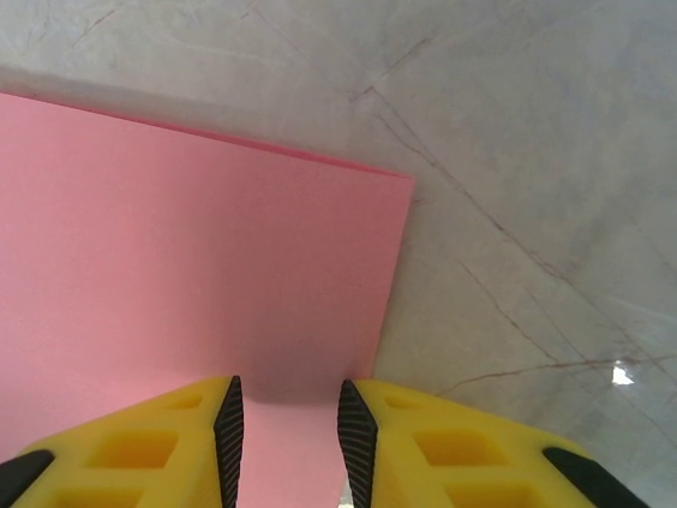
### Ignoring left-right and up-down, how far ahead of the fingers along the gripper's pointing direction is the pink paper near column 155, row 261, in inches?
0.6 inches along the approach axis.

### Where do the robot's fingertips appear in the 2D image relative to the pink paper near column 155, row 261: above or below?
The robot's fingertips appear below the pink paper near column 155, row 261 in the 2D image.

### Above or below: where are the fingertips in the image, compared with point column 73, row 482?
The fingertips appear above point column 73, row 482 in the image.

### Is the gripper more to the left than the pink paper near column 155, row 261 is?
No

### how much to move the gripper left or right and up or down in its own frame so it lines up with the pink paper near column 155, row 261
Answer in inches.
It's 1.1 inches to the left and 0.9 inches up.

